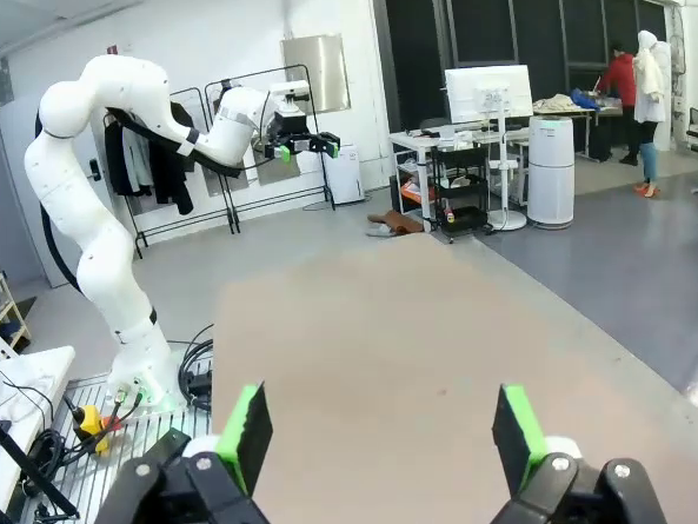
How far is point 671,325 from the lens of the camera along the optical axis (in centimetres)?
181.2

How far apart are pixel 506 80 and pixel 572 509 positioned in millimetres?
3320

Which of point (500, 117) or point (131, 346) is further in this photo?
point (500, 117)

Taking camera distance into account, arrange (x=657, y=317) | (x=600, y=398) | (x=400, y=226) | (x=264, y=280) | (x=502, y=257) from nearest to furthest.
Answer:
1. (x=600, y=398)
2. (x=264, y=280)
3. (x=657, y=317)
4. (x=502, y=257)
5. (x=400, y=226)

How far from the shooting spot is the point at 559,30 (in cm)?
437.2

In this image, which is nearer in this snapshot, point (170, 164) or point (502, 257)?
point (502, 257)

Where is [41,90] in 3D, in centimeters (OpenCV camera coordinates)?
(-304.8, -172.3, 312.6)

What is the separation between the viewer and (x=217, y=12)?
3.41 meters

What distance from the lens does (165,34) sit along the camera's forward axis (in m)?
3.36

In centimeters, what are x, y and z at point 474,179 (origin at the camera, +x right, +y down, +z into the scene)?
(96.0, -63.5, 308.7)

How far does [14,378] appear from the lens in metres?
0.89

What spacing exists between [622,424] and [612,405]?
39 mm

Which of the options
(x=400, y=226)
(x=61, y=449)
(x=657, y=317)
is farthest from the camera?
(x=400, y=226)

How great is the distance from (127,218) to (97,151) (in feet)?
2.61

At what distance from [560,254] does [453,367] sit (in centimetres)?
242.8

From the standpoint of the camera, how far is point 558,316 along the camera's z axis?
6.879 ft

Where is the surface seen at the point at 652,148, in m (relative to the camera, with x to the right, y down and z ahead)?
(2.913, -1.117, 3.208)

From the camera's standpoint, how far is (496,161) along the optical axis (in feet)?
10.00

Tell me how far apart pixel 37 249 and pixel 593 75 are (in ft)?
23.31

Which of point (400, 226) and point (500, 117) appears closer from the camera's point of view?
point (500, 117)

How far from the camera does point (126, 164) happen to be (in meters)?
3.47

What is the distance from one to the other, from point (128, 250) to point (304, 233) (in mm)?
2966

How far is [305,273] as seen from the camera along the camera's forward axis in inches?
41.04
